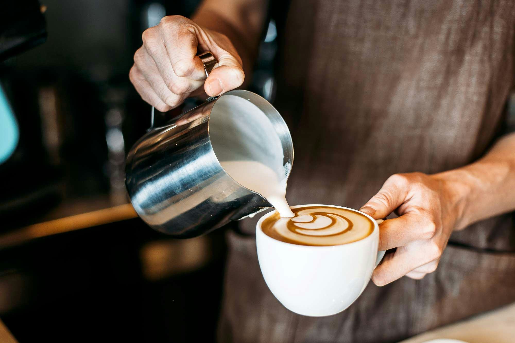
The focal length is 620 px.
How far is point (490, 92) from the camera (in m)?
0.647
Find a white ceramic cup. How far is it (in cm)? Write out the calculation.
Location: (317, 270)
Edge pixels: (261, 271), (376, 265)
Apparent span = √((376 - 261)² + (271 - 265)²) = 115 px
True span ≈ 8.4 cm
Depth = focal length · true span / apparent span = 620 · 8.4 / 115 = 45.3 cm
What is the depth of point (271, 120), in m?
0.541
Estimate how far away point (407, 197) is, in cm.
51.3
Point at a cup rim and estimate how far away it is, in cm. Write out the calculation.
Location: (317, 246)
Edge pixels: (256, 228), (378, 229)
Apparent span = √((378 - 256)² + (229 - 228)²) = 122 px
True span ≈ 9.2 cm
Depth = focal length · true span / apparent span = 620 · 9.2 / 122 = 46.8 cm
